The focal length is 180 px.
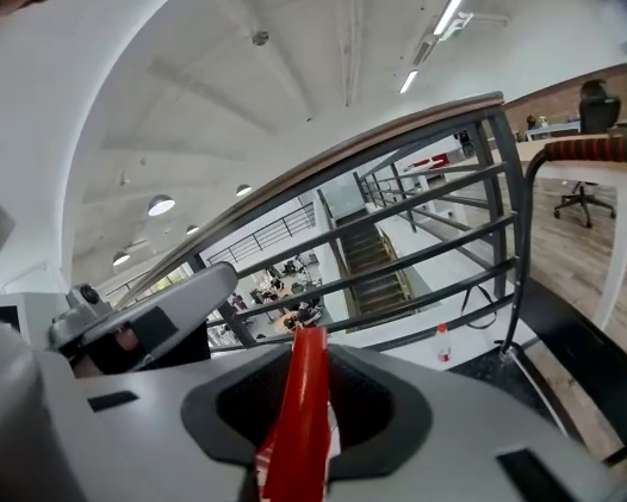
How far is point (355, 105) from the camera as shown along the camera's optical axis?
5.106m

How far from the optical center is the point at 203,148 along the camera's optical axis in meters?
4.171

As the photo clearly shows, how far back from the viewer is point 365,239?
567.6cm

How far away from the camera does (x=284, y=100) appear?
405.8 centimetres

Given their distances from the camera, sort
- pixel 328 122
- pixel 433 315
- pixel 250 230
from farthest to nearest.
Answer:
1. pixel 250 230
2. pixel 328 122
3. pixel 433 315

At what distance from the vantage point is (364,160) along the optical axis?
49.6 centimetres

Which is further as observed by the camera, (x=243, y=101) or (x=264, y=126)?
(x=264, y=126)

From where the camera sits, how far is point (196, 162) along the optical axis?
4.573 metres

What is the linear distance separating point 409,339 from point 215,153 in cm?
628.5

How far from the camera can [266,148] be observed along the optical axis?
6109mm

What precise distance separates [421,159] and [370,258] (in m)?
3.696

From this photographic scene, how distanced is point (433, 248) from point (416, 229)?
1746 millimetres

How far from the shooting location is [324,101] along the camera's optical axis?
15.407ft

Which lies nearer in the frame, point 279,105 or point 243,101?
point 243,101

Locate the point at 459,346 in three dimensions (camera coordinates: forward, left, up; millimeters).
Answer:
(580, -613, -388)

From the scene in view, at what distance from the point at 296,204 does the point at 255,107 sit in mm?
3841

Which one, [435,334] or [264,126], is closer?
[435,334]

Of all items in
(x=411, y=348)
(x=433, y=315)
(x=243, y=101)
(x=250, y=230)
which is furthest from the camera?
(x=250, y=230)

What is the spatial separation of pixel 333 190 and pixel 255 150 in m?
3.264

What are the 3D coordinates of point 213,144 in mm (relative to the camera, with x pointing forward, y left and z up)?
(4336, 2784, 3044)

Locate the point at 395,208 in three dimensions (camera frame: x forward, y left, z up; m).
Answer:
(0.531, -0.253, 0.134)

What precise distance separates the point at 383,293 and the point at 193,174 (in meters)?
6.882

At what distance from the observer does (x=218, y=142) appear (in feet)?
14.308
